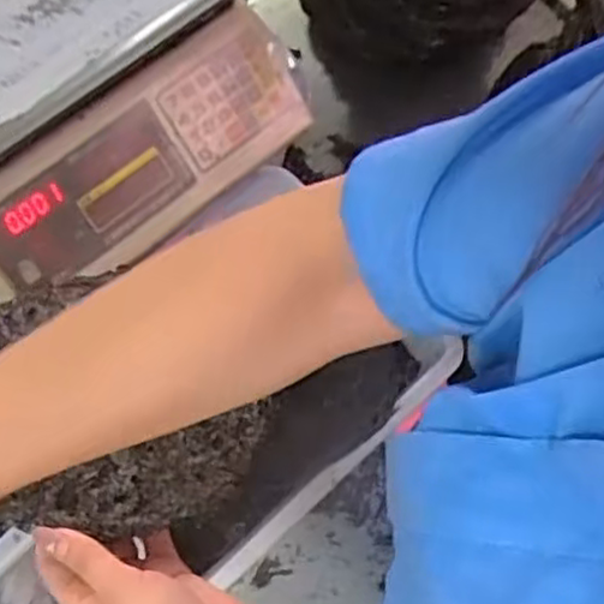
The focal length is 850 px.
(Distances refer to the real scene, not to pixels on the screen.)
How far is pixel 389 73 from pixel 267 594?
2.040 ft

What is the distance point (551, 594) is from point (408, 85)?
2.857 feet

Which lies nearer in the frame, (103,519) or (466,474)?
(466,474)

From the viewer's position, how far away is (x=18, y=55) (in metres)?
0.682

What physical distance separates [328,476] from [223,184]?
278mm

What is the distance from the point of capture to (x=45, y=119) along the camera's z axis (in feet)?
2.193

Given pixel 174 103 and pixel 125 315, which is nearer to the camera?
pixel 125 315

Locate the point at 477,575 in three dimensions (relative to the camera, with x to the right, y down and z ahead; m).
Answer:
(0.059, 0.093, 0.282)

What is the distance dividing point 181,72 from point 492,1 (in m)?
0.423

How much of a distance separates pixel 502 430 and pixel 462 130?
0.382ft

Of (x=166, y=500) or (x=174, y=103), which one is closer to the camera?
(x=166, y=500)

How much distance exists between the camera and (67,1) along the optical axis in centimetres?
70.7

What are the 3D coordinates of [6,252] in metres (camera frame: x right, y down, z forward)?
(-0.237, -0.038, 0.677)

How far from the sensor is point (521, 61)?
1.101 metres

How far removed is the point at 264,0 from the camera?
1.077 meters

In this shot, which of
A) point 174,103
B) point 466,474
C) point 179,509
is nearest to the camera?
point 466,474

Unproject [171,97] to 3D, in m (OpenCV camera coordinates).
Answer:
(-0.111, -0.170, 0.729)

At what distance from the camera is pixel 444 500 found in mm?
305

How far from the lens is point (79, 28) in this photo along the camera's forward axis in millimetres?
697

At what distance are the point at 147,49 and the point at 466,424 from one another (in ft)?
1.620

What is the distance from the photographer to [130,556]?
47.6cm

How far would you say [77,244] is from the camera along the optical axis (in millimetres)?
706

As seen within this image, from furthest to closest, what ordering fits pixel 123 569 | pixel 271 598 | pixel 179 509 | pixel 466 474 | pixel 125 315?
pixel 271 598, pixel 179 509, pixel 123 569, pixel 125 315, pixel 466 474
